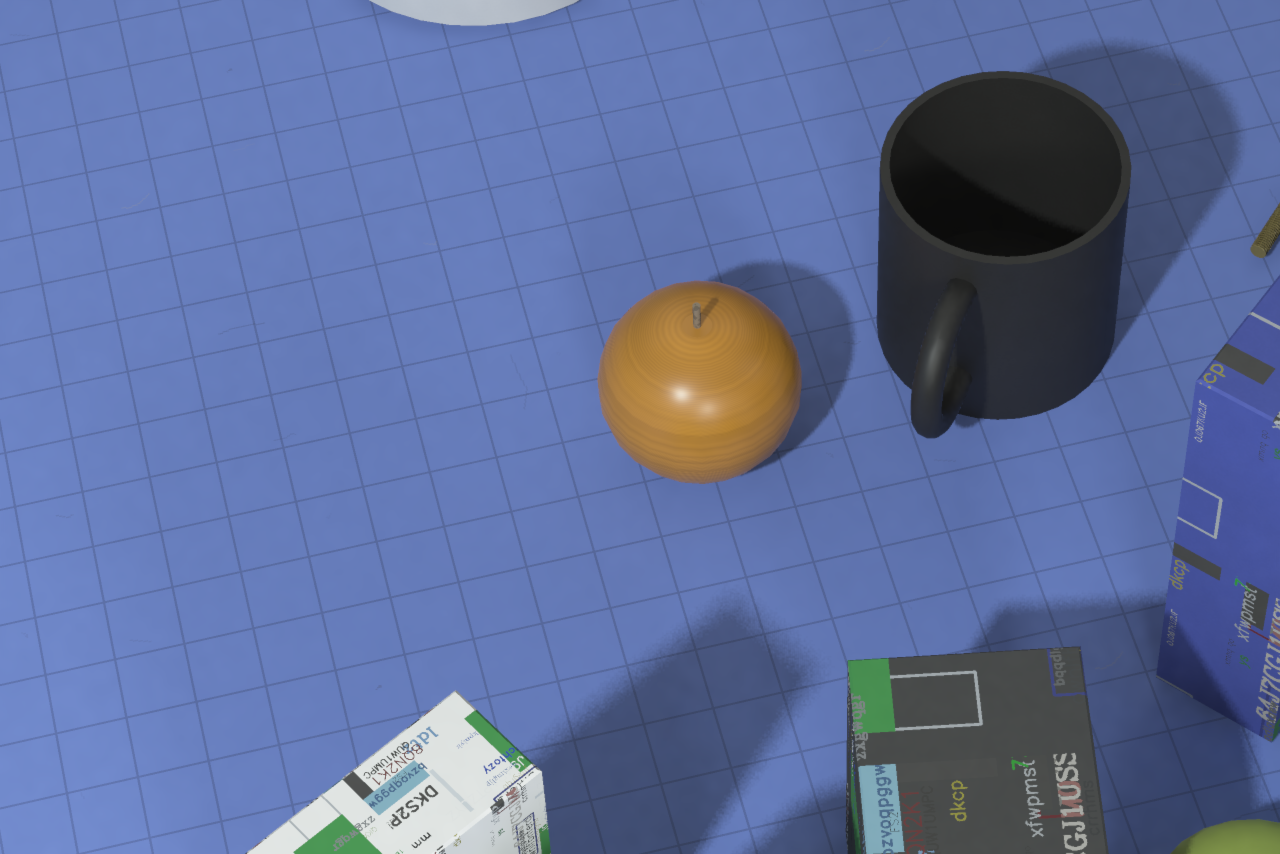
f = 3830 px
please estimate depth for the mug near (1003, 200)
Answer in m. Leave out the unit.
1.3
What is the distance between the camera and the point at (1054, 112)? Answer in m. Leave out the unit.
1.2
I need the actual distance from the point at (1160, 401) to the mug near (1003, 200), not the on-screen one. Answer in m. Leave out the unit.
0.1
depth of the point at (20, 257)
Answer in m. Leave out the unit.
1.3
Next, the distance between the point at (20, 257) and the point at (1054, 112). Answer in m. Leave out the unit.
0.4
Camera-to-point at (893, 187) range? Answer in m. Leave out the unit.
1.2
